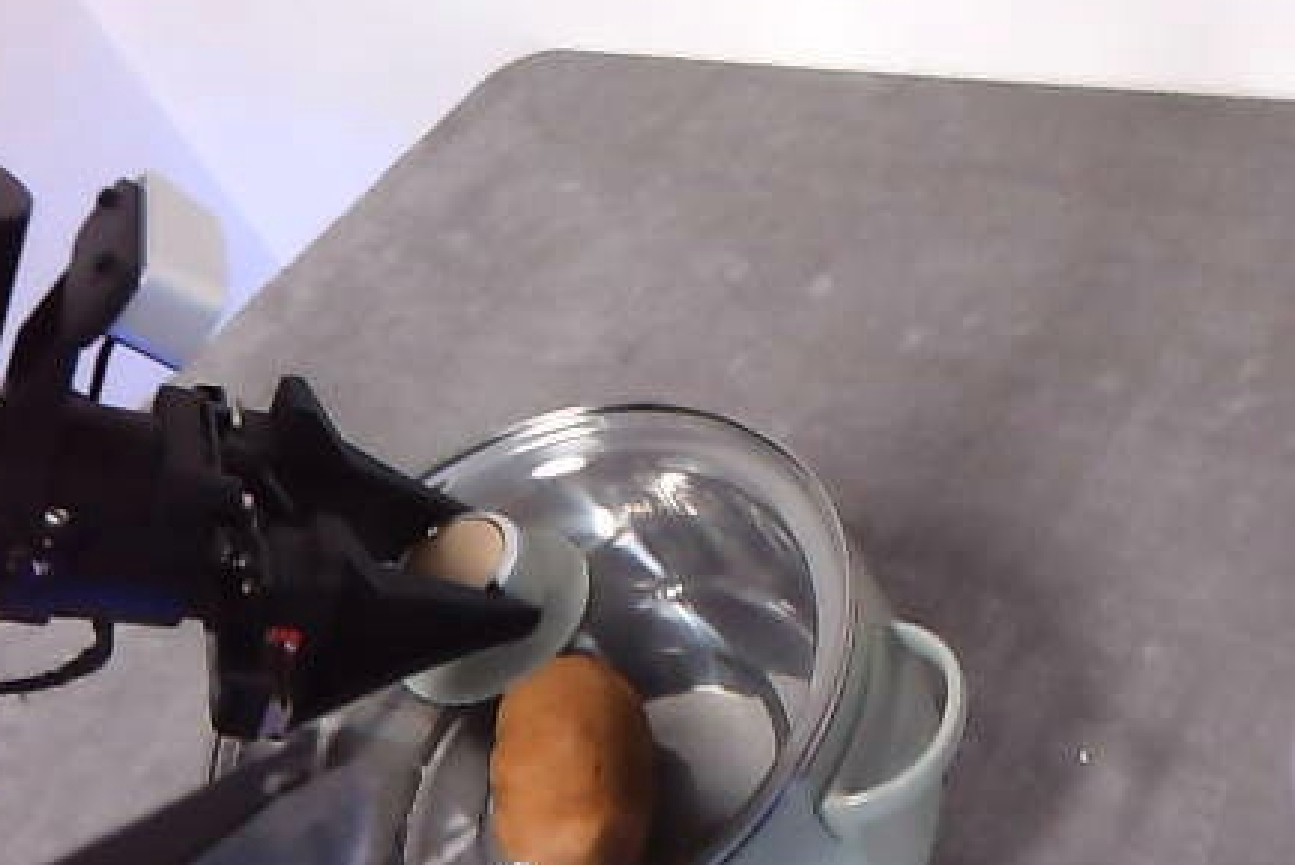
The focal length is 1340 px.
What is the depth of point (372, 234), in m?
0.96
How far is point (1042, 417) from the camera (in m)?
0.66
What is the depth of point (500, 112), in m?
1.02
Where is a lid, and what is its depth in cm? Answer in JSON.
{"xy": [710, 540], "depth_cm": 54.1}
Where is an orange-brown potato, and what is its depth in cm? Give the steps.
Position in the image: (569, 770)
Edge pixels: (491, 776), (653, 776)
Apparent span = 653 - 491 = 162 px
Real span ≈ 5.7 cm
Distance = focal length * real span / apparent span = 1340 * 5.7 / 162 = 47.1 cm
